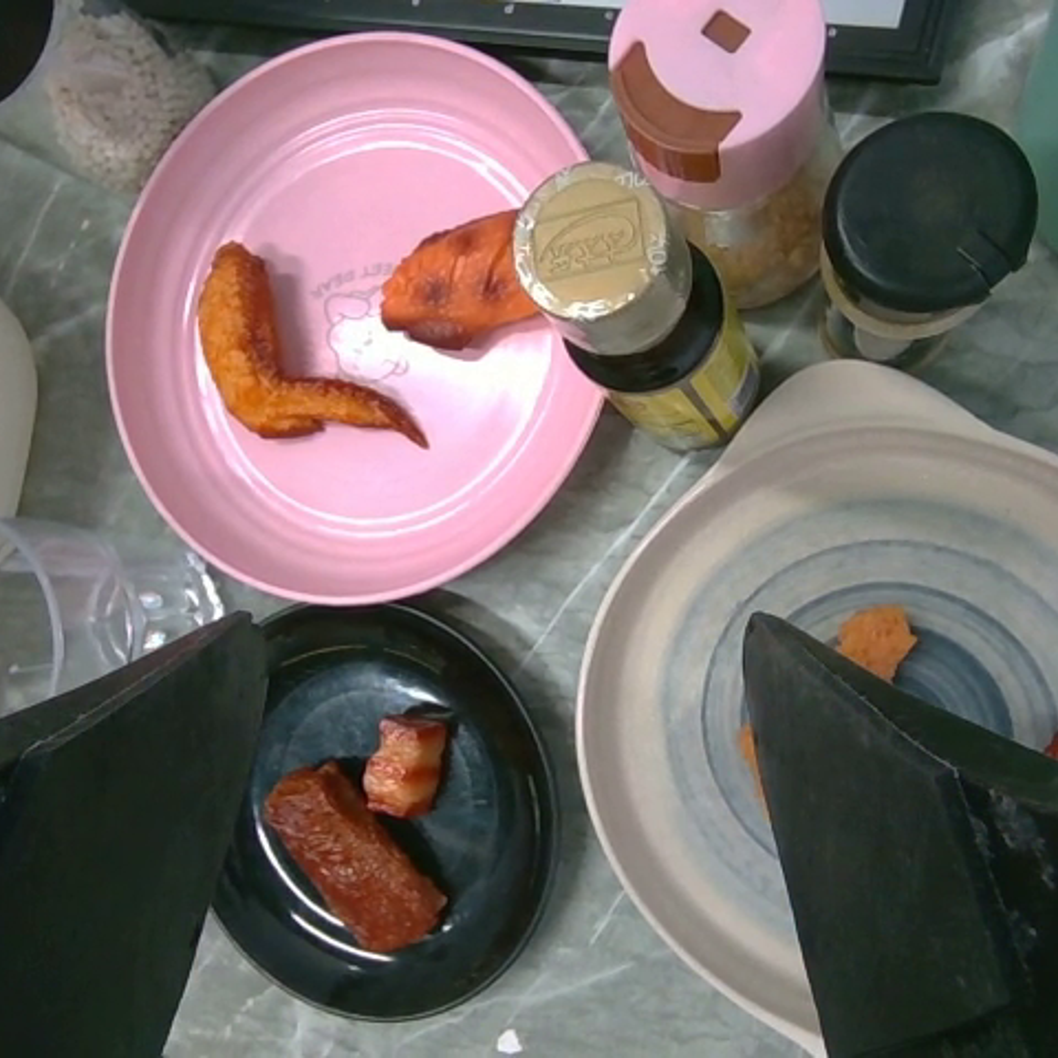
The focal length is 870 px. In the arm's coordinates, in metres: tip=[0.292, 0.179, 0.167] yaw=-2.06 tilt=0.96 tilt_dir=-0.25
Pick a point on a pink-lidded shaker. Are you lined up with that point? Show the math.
Pink-lidded shaker: pixel (715, 78)
Going straight down, the gripper lands at: (657, 599)
Error right in the picture ≈ 0.032 m
Error up in the picture ≈ 0.117 m
Picture right, in the arm's axes = (cos(yaw), sin(yaw)) = (cos(-2.06), sin(-2.06)) = (-0.470, -0.883)
Picture up, in the arm's axes = (-sin(yaw), cos(yaw)) = (0.883, -0.470)
Move = error right × picture right + error up × picture up = 0.032 × (-0.470, -0.883) + 0.117 × (0.883, -0.470) = (0.088, -0.083) m
Target = tip + move = (0.292, 0.179) + (0.088, -0.083) = (0.380, 0.096) m
Distance to move = √(0.088² + (-0.083)²) = 0.121 m
Lined up (within 0.02 m)? 0.121 ≥ 0.02, so no
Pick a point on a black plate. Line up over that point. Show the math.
Black plate: pixel (347, 666)
Going straight down, the gripper lands at: (657, 599)
Error right in the picture ≈ -0.115 m
Error up in the picture ≈ -0.027 m
Picture right, in the arm's axes = (cos(yaw), sin(yaw)) = (cos(-2.06), sin(-2.06)) = (-0.470, -0.883)
Picture up, in the arm's axes = (-sin(yaw), cos(yaw)) = (0.883, -0.470)
Move = error right × picture right + error up × picture up = -0.115 × (-0.470, -0.883) + (-0.027) × (0.883, -0.470) = (0.030, 0.114) m
Target = tip + move = (0.292, 0.179) + (0.030, 0.114) = (0.322, 0.293) m
Distance to move = √(0.030² + 0.114²) = 0.118 m
Already lined up (within 0.02 m)? 0.118 ≥ 0.02, so no
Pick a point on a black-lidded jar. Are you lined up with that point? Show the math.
Black-lidded jar: pixel (935, 199)
Going straight down, the gripper lands at: (657, 599)
Error right in the picture ≈ 0.075 m
Error up in the picture ≈ 0.085 m
Picture right, in the arm's axes = (cos(yaw), sin(yaw)) = (cos(-2.06), sin(-2.06)) = (-0.470, -0.883)
Picture up, in the arm's axes = (-sin(yaw), cos(yaw)) = (0.883, -0.470)
Move = error right × picture right + error up × picture up = 0.075 × (-0.470, -0.883) + 0.085 × (0.883, -0.470) = (0.040, -0.106) m
Target = tip + move = (0.292, 0.179) + (0.040, -0.106) = (0.332, 0.073) m
Distance to move = √(0.040² + (-0.106)²) = 0.113 m
Lined up (within 0.02 m)? 0.113 ≥ 0.02, so no
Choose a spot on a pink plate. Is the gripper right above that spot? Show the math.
Pink plate: pixel (366, 142)
Going straight down, the gripper lands at: (657, 599)
Error right in the picture ≈ -0.108 m
Error up in the picture ≈ 0.168 m
Picture right, in the arm's axes = (cos(yaw), sin(yaw)) = (cos(-2.06), sin(-2.06)) = (-0.470, -0.883)
Picture up, in the arm's axes = (-sin(yaw), cos(yaw)) = (0.883, -0.470)
Move = error right × picture right + error up × picture up = -0.108 × (-0.470, -0.883) + 0.168 × (0.883, -0.470) = (0.199, 0.016) m
Target = tip + move = (0.292, 0.179) + (0.199, 0.016) = (0.491, 0.195) m
Distance to move = √(0.199² + 0.016²) = 0.200 m
Lined up (within 0.02 m)? 0.200 ≥ 0.02, so no
